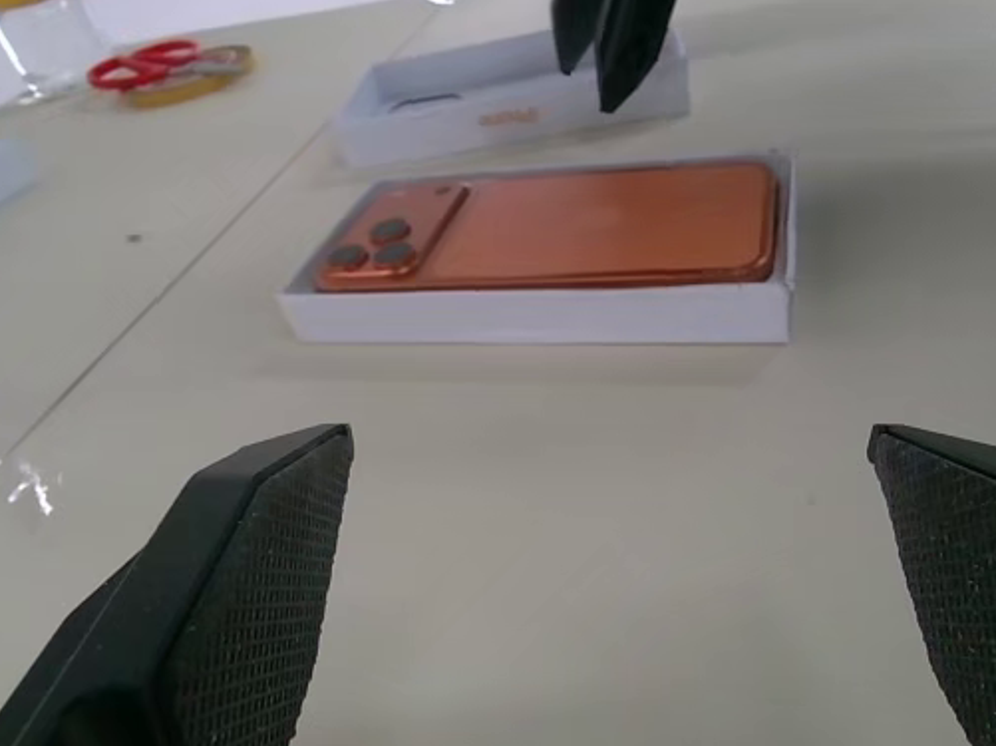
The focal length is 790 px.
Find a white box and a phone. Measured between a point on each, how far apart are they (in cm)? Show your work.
White box: pixel (416, 88), depth ≈ 45.7 cm
Phone: pixel (694, 223), depth ≈ 25.5 cm
Gap across the image ≈ 17.0 cm
Depth gap = 45.7 − 25.5 = 20.2 cm
Distance = √(gap across the image² + depth gap²) = √(17.0² + 20.2²) = 26.4 cm
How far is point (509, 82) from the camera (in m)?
0.453
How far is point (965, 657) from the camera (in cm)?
8.1
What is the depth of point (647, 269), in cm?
23.9
